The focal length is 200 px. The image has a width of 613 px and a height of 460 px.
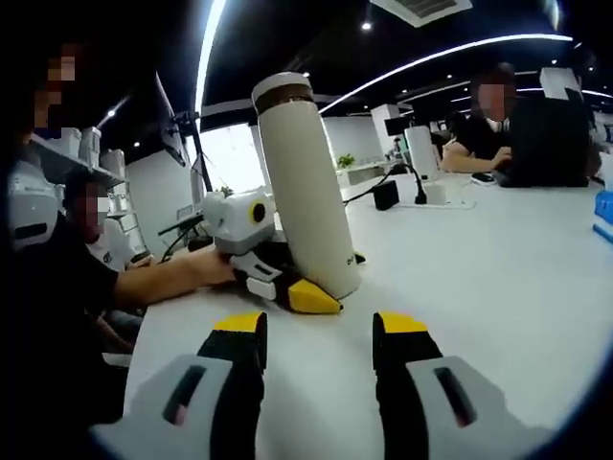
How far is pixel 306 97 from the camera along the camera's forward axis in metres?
0.158

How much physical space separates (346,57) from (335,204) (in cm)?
409.9

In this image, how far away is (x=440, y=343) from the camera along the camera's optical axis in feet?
0.347

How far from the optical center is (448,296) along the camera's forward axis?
0.145 meters

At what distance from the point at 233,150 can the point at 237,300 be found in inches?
193.96

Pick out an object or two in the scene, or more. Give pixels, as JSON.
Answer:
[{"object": "table", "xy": [498, 287]}]

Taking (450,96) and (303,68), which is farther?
(450,96)

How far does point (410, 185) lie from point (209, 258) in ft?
2.233

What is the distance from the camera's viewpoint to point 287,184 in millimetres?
169

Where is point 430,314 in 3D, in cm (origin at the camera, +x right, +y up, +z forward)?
(9.3, -7.6, 13.6)

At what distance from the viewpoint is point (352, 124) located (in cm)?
604.9

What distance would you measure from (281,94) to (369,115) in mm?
7364

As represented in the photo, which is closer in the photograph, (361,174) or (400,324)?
(400,324)

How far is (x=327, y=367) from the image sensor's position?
118 mm

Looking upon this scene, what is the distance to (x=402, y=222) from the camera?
1.176ft

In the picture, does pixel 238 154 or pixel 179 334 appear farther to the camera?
pixel 238 154

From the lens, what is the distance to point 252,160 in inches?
182.28

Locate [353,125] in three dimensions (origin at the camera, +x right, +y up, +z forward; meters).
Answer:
(1.178, 3.227, 6.062)
